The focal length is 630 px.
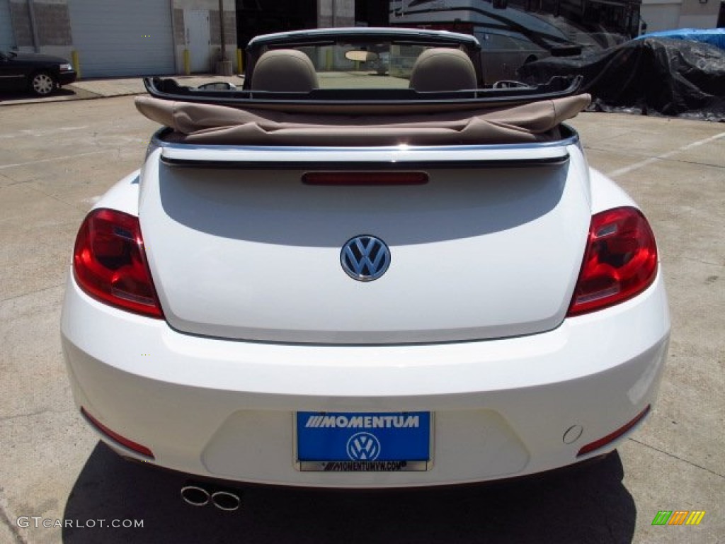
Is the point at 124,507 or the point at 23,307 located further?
the point at 23,307

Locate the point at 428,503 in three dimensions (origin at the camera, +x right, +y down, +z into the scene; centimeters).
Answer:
(22, 77, 209)

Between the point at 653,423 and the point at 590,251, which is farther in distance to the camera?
the point at 653,423

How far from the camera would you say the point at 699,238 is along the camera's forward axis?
4.91 metres

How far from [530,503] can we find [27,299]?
3.06m

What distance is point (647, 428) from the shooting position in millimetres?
2523

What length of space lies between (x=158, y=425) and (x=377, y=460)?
0.56m

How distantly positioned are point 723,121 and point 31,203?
469 inches

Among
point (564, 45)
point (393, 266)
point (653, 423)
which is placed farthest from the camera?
point (564, 45)

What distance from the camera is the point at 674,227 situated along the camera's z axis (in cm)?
520

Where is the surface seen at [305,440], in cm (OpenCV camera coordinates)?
(-14, 41, 155)

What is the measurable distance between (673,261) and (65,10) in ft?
64.4

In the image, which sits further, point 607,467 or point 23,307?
point 23,307

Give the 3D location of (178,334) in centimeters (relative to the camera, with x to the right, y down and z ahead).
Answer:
(-47, 16, 160)

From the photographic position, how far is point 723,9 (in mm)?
33125

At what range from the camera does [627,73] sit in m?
13.2

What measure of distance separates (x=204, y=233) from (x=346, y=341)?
1.53 feet

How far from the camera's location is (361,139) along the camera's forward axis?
167cm

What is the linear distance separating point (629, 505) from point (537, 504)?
0.31 meters

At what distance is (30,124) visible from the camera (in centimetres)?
1147

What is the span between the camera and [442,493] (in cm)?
167

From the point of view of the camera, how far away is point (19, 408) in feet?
8.64

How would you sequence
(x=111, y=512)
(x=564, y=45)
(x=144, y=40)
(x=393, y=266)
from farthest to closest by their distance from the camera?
(x=144, y=40) > (x=564, y=45) > (x=111, y=512) > (x=393, y=266)
